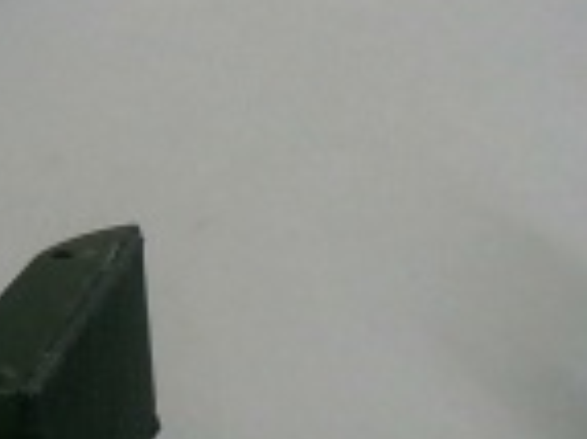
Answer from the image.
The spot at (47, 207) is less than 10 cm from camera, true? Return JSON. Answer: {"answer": false}
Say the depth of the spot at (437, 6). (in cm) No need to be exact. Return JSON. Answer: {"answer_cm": 21}
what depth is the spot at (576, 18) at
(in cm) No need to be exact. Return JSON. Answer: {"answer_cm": 19}
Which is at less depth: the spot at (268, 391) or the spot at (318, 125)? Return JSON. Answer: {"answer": "spot at (268, 391)"}
